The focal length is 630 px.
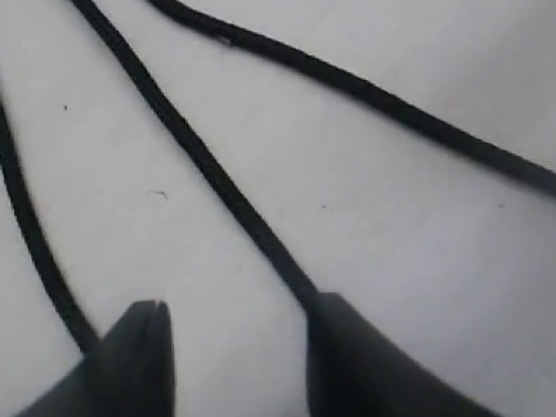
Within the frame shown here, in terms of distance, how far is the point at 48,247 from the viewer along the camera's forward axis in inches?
8.27

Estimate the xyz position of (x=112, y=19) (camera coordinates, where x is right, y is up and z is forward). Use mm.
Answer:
(-64, 73, 241)

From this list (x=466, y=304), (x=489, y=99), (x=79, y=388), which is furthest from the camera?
(x=489, y=99)

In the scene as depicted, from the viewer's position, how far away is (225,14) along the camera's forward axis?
23.8cm

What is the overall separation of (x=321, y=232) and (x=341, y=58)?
6.5cm

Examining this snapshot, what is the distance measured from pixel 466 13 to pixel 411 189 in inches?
2.75

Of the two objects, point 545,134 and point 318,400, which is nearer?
point 318,400

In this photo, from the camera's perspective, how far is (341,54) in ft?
0.74

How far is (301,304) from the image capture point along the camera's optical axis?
19.7 centimetres

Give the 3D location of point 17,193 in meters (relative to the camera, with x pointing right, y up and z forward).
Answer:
(-0.091, 0.005, 0.217)

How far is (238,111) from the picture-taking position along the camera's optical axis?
0.22 meters

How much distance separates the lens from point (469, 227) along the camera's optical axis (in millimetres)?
201

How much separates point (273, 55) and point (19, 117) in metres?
0.10

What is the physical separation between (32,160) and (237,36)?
0.284ft

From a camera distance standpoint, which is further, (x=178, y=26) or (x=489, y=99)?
(x=178, y=26)

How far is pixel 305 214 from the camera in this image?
20.7cm

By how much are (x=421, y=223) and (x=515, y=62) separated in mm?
66

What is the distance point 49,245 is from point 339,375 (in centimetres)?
14.5

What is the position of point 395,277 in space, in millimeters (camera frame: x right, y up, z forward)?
(36, -21, 198)

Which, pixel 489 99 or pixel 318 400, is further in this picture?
pixel 489 99

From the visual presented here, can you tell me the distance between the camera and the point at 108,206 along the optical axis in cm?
21.4

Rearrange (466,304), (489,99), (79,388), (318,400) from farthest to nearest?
(489,99) → (466,304) → (318,400) → (79,388)

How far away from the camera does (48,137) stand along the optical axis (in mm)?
226
